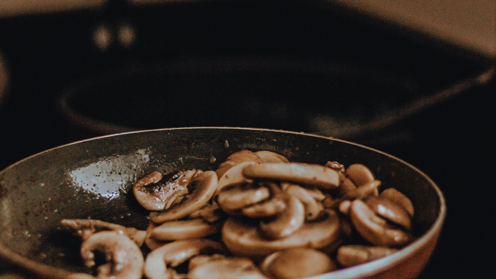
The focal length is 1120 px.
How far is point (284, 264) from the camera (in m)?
0.550
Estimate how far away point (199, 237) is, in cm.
60.6
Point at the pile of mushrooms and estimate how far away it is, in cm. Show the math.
Pixel: (247, 226)
Edge pixels: (81, 246), (412, 206)
Size in pixels = sqrt((412 - 81)^2 + (246 - 206)^2) = 333 px
Actual size: about 17.6 cm
Depth = focal length * actual size / size in pixels = 1120 * 17.6 / 333 = 59.2 cm
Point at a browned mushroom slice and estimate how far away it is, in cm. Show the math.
Pixel: (263, 247)
Edge pixels: (222, 240), (338, 232)
Size in pixels = sqrt((338 - 222)^2 + (240 - 232)^2) = 116 px
Actual size: about 6.0 cm
Depth = focal length * actual size / size in pixels = 1120 * 6.0 / 116 = 57.9 cm
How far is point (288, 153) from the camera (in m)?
0.672
